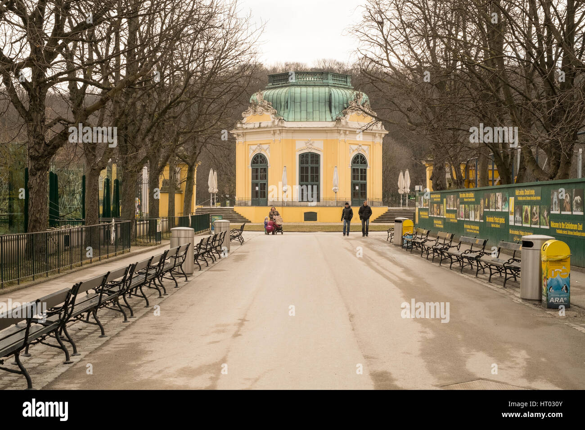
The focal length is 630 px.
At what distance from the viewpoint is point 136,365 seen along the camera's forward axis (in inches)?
287

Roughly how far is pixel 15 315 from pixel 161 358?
5.88ft

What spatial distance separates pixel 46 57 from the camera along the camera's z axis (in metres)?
16.3

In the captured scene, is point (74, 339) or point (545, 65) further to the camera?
point (545, 65)

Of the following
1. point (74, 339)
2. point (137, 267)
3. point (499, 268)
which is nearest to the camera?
point (74, 339)

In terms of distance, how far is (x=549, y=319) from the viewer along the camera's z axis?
1035 centimetres

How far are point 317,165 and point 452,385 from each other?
45.8 metres

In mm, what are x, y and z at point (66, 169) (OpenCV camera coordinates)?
(-12046, -2409, 33531)

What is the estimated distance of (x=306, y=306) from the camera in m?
11.4

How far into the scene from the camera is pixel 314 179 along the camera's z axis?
51.8 metres

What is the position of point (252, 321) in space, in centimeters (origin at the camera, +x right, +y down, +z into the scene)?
(-63, 169, 998)

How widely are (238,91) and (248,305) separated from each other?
71.5ft

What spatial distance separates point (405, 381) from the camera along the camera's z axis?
6.59m

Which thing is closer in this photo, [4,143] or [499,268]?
[499,268]

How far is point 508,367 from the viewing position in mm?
7195

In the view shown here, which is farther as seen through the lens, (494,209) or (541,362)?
(494,209)

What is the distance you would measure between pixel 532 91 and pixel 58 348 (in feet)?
87.6

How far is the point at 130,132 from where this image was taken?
82.9 feet

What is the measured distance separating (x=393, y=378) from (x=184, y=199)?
38.2 metres

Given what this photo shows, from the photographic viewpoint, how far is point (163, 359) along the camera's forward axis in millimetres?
7590

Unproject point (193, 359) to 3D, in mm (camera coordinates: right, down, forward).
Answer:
(-1185, 1736, 7551)

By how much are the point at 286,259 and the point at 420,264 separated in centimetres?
436

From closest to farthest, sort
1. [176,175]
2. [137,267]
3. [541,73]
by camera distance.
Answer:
[137,267]
[541,73]
[176,175]
